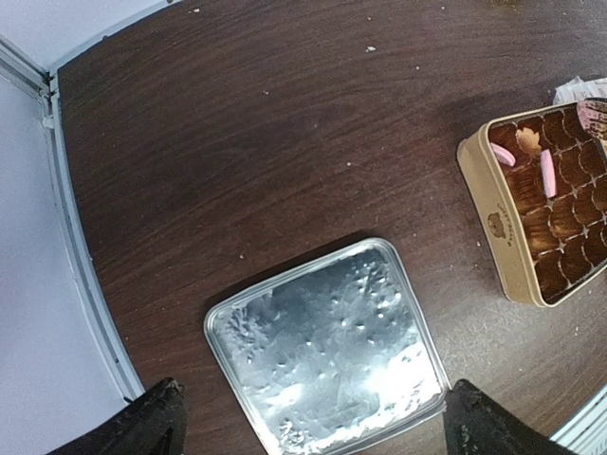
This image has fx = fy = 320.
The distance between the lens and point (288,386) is 0.271 m.
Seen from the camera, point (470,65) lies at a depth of 0.311 m.
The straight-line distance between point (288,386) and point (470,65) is 0.402 m.
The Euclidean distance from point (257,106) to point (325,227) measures 0.138 m.
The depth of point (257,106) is 0.295 m.
